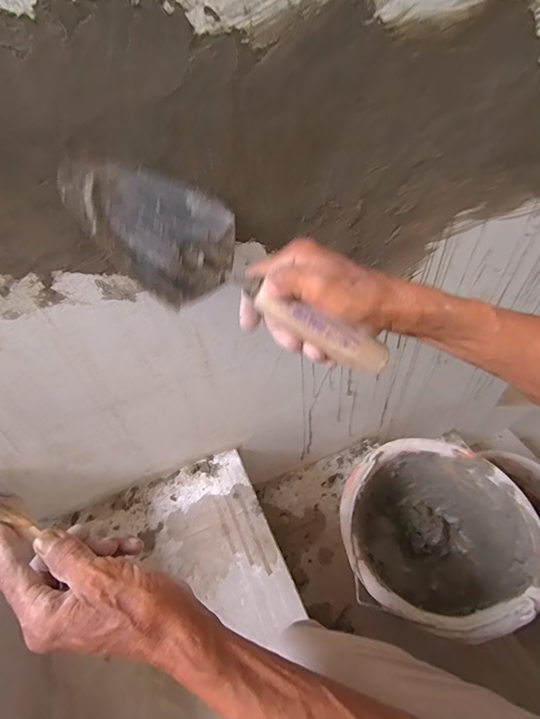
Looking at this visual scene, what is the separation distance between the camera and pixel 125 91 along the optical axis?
0.246m

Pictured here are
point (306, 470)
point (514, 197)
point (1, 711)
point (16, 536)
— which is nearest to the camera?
point (16, 536)

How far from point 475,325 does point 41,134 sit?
321mm

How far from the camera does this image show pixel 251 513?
0.531 meters

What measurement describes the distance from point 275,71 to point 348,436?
22.96 inches

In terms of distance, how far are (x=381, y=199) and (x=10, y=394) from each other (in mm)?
410

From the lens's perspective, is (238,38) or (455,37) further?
(455,37)

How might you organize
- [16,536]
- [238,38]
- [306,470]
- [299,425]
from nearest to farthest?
[238,38] → [16,536] → [299,425] → [306,470]

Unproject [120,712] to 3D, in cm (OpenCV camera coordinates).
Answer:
(-15.0, 35.6, 39.5)

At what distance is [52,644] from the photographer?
23.5cm

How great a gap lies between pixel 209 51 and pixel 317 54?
7.9 cm

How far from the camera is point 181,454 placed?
56.3 centimetres

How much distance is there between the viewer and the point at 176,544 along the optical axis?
0.508 m

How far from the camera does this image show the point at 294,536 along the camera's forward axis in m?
0.672

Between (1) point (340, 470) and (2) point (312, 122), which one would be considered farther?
(1) point (340, 470)

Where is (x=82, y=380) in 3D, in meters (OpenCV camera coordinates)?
(-0.190, 0.021, 0.399)

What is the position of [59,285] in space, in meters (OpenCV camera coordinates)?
(-0.172, -0.061, 0.321)

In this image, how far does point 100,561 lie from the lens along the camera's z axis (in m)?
0.259

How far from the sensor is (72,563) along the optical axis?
262mm

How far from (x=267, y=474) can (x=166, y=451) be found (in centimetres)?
25.1

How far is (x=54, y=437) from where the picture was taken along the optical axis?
43.3cm

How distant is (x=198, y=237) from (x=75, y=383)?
20.5cm

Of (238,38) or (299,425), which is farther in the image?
(299,425)
